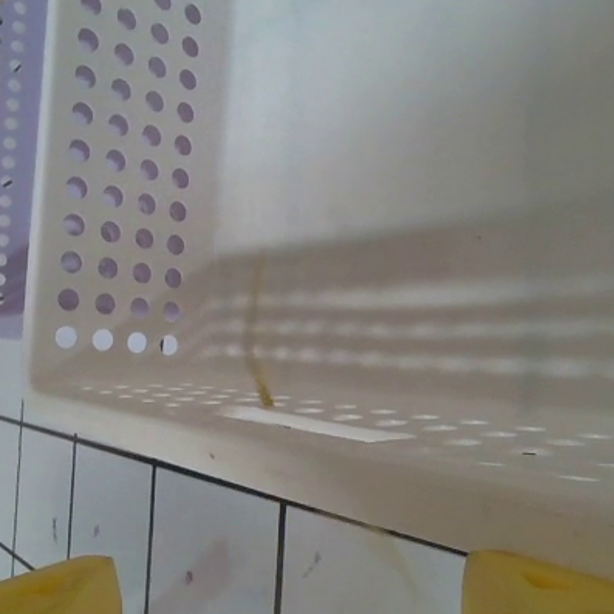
Input: In the camera image, which side of the gripper is the white basket near x=472, y=209 on: left or right?
Output: right
Input: Is 21 centimetres of forward travel too little to carry the fingertips to the point where they line up with the white basket near x=472, y=209?
Output: nope
Input: To narrow the gap to the white basket near x=472, y=209, which vertical direction should the gripper move in the picture?
Output: up
